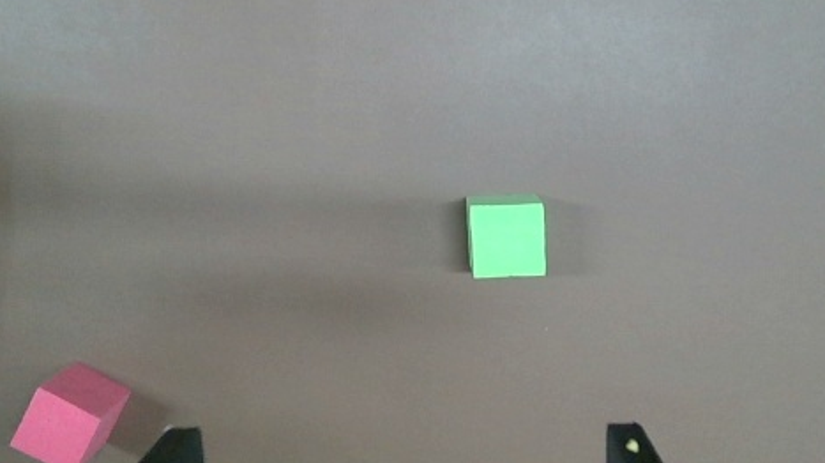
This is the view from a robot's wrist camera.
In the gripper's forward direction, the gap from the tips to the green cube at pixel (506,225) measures 383 mm.
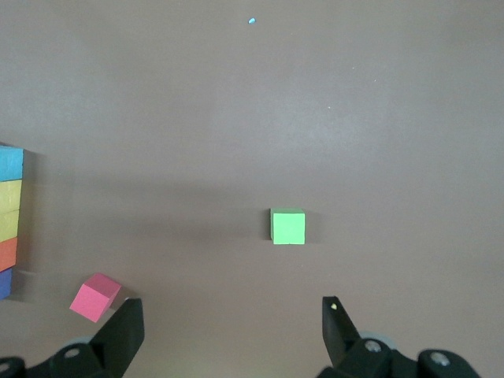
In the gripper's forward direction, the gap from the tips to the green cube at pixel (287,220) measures 402 mm.
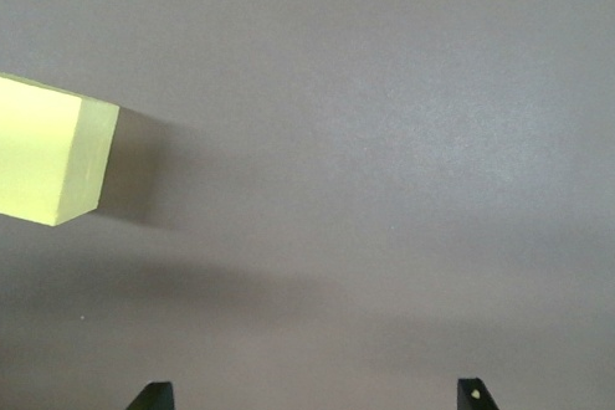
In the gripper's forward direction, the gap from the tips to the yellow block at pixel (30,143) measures 71 mm.
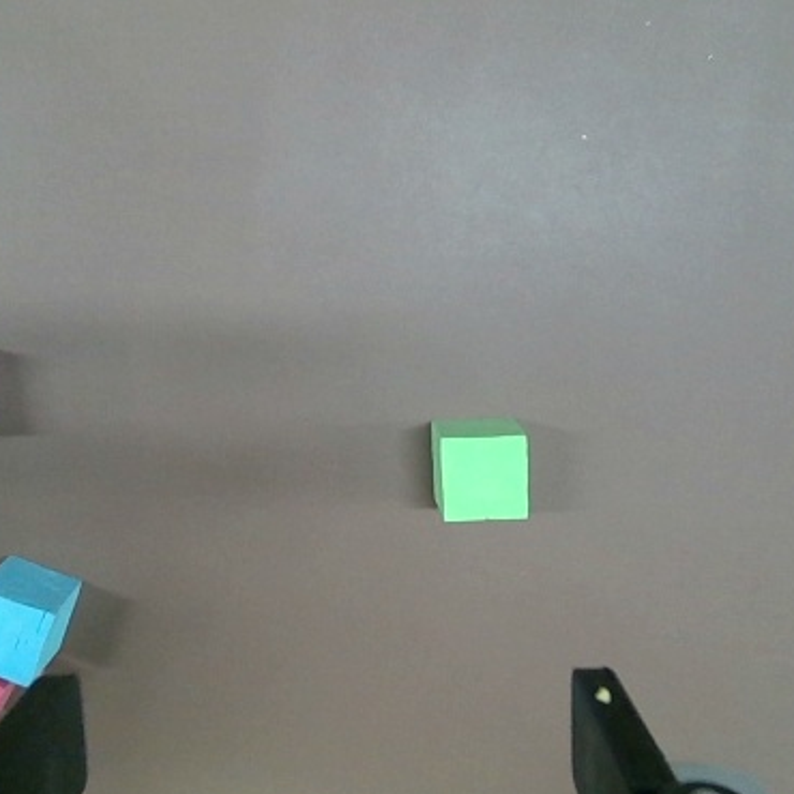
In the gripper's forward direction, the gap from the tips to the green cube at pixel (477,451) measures 397 mm.
